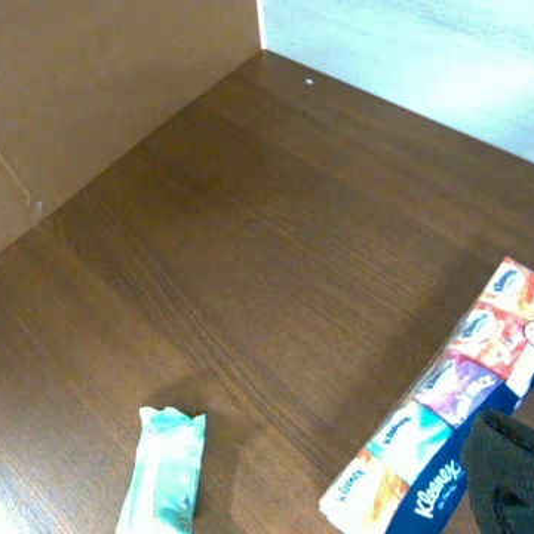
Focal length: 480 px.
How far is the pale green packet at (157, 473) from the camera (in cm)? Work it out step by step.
Physical size ≈ 5.3 cm
Edge pixels: (134, 469), (197, 480)
Apparent size = √((197 − 134)² + (480 − 469)²) = 64 px
Distance from the camera = focal length × physical size / apparent size = 480 × 5.3 / 64 = 39.8 cm
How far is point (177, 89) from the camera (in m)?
0.656
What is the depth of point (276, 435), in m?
0.425
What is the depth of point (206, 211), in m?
0.576
